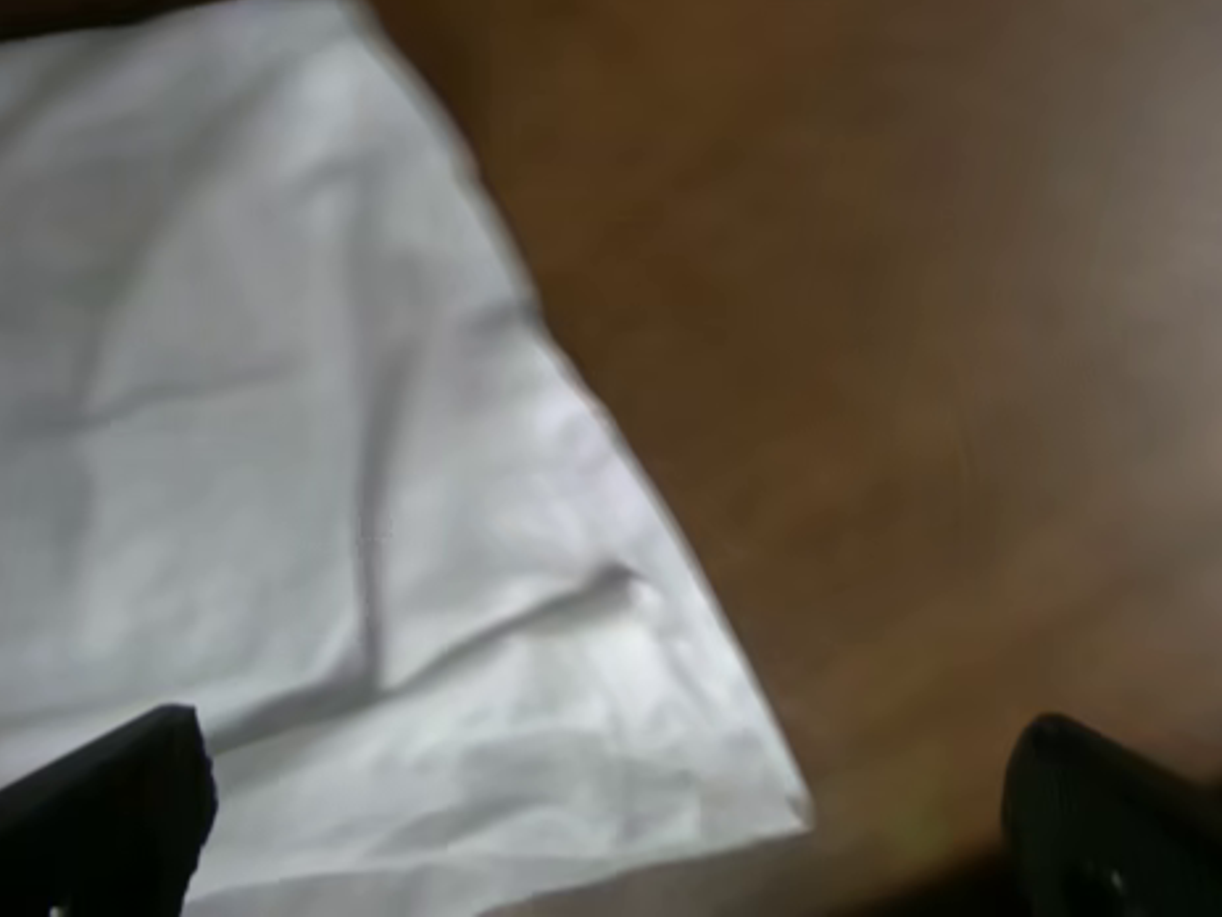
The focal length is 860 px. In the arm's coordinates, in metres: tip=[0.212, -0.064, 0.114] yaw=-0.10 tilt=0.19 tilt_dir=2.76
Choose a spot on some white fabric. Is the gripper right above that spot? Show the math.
White fabric: pixel (204, 465)
Spot straight below the gripper: (706, 400)
Error right in the picture ≈ -0.143 m
Error up in the picture ≈ -0.029 m
Picture right, in the arm's axes = (cos(yaw), sin(yaw)) = (cos(-0.10), sin(-0.10)) = (0.995, -0.100)
Picture up, in the arm's axes = (-sin(yaw), cos(yaw)) = (0.100, 0.995)
Move = error right · picture right + error up · picture up = -0.143 · (0.995, -0.100) + (-0.029) · (0.100, 0.995) = (-0.145, -0.015) m
New position = tip + move = (0.212, -0.064) + (-0.145, -0.015) = (0.067, -0.079) m
Distance to move = √((-0.145)² + (-0.015)²) = 0.146 m
Lined up (within 0.02 m)? 0.146 ≥ 0.02, so no
